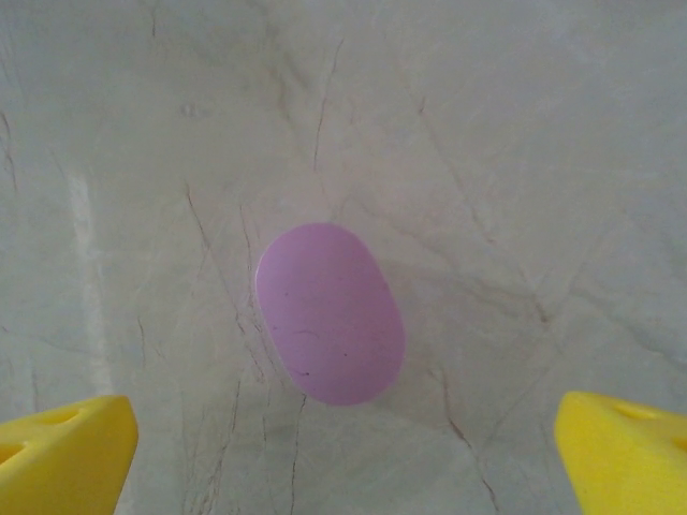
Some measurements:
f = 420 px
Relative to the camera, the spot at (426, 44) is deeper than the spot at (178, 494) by 0.038 meters.
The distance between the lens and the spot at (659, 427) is 0.072 meters.
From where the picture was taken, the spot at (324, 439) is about 0.148 meters away.
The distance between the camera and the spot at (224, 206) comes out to 0.161 meters.
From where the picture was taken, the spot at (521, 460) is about 0.151 meters away.
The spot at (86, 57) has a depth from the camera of 0.168 meters.
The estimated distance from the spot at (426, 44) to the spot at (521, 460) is 0.170 meters.
